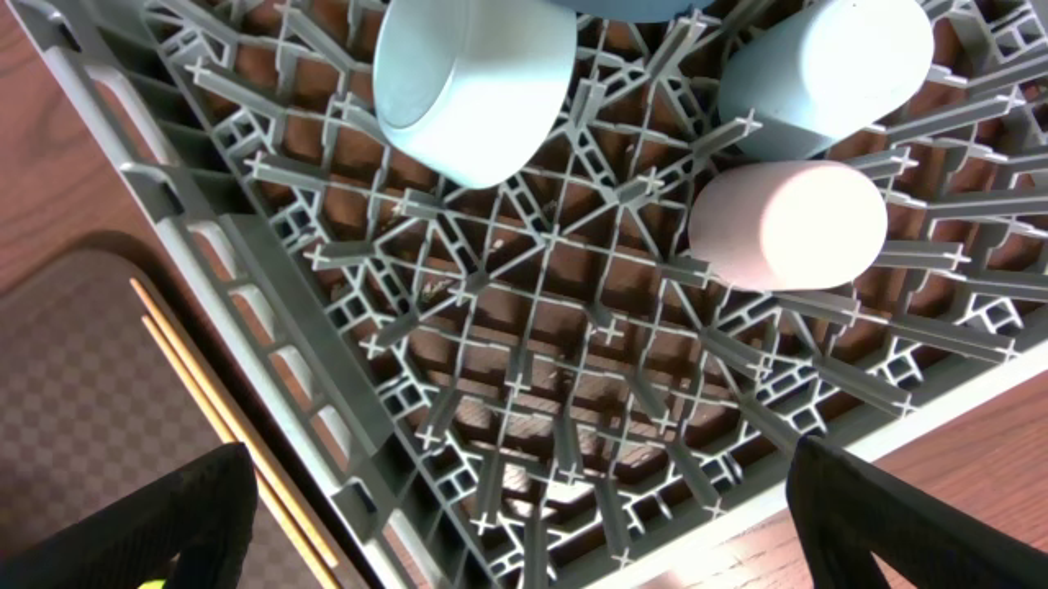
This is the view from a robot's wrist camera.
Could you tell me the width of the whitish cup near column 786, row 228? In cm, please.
6.0 centimeters

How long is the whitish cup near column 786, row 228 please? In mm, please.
101 millimeters

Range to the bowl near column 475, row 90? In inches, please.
9.0 inches

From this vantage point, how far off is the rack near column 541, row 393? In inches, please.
14.0 inches

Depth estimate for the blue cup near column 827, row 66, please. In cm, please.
23.3 centimeters

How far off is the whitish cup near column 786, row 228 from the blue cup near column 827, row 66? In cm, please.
7.3 centimeters

